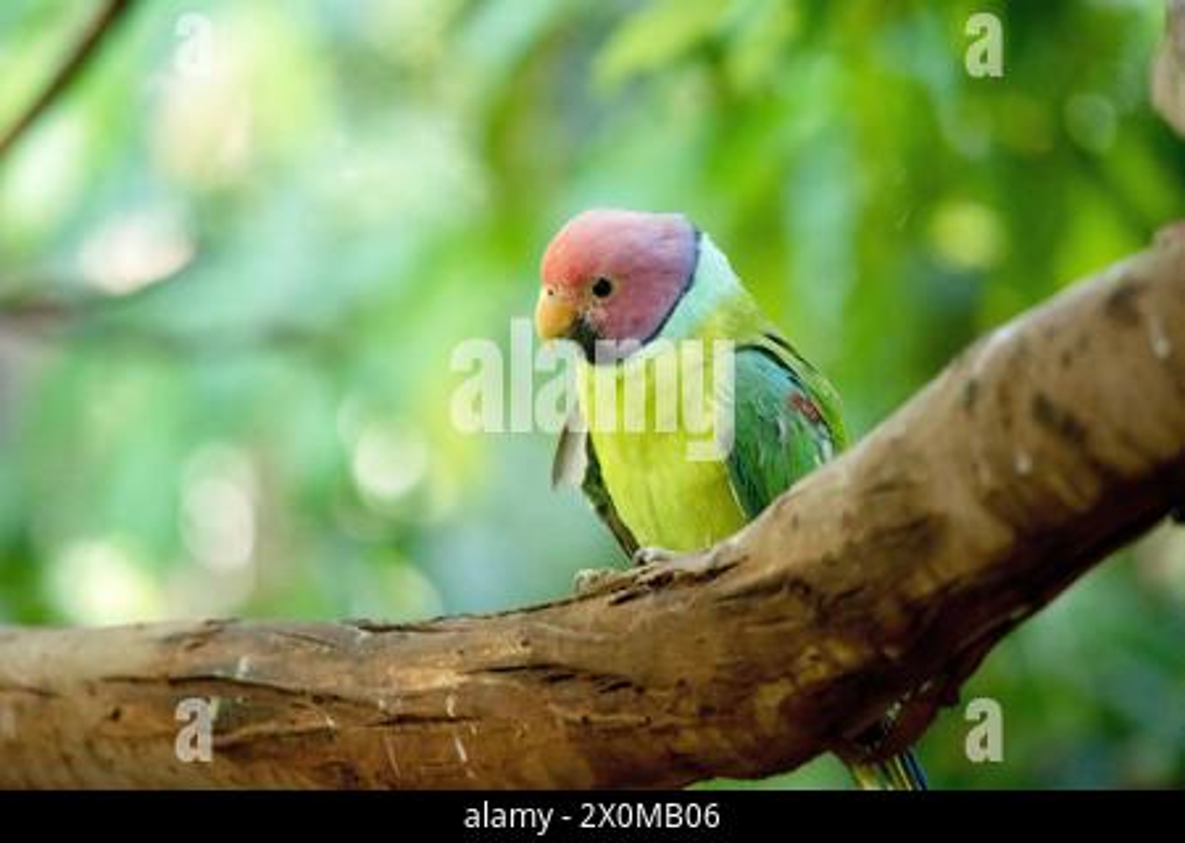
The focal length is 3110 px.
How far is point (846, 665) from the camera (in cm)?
95.6
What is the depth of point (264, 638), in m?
1.133
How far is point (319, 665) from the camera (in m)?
1.109
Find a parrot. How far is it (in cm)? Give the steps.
Pixel: (651, 467)
Endpoints: (588, 214), (883, 788)
Apparent span = √((883 - 588)² + (788 - 214)²) = 645 px
Actual span ≈ 22.0 cm
Depth = focal length × actual span / apparent span = 3110 × 22.0 / 645 = 106.1 cm
